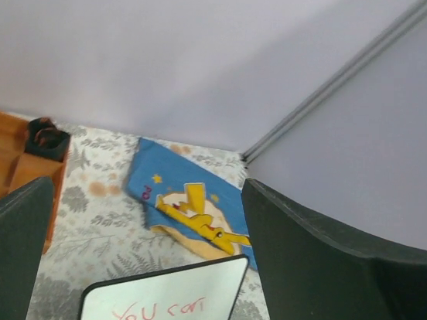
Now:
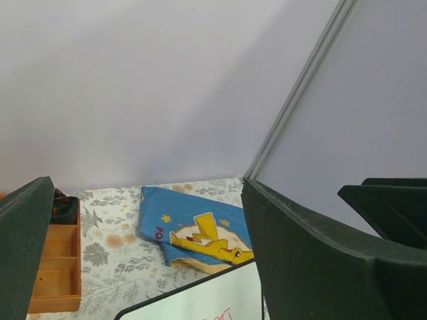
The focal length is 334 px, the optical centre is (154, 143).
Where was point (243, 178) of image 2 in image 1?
[243, 155]
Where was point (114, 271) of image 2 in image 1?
[91, 222]
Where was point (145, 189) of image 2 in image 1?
[142, 141]
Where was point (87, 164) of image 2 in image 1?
[89, 99]
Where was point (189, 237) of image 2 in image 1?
[175, 205]
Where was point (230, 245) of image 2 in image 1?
[214, 223]
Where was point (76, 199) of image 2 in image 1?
[68, 135]
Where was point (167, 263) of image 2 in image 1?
[146, 227]
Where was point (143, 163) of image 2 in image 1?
[148, 113]
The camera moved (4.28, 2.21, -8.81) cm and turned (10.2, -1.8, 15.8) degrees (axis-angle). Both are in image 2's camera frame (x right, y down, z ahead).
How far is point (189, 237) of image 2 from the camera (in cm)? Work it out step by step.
Match in image 1: (175, 205)
Lens distortion: small
Corrected for the turn = (175, 205) rotated by (-10.2, 1.8, -15.8) degrees = (212, 259)
Disparity in x = 212 - 189 = 23 px
Pixels from centre = 212 - 154 = 58 px
Depth = (focal length * move right - pixels from centre * move ahead) / disparity = (334 * 4.28 - 58 * (-8.81)) / 23 = (1429.52 - (-510.98)) / 23 = 1940.5 / 23 = 84.4 cm
